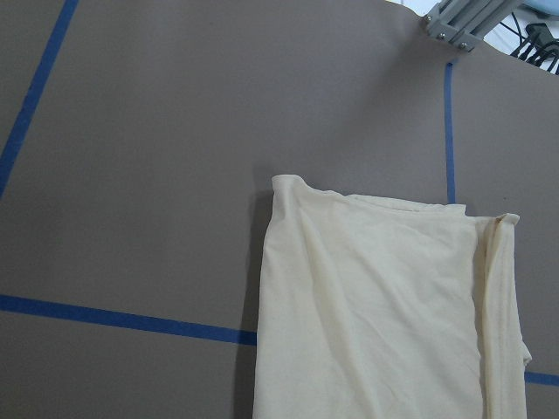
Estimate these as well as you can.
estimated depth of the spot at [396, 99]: 447 mm
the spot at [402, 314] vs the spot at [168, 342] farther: The spot at [402, 314]
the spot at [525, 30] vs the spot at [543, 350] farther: The spot at [525, 30]
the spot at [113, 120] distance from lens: 335 mm
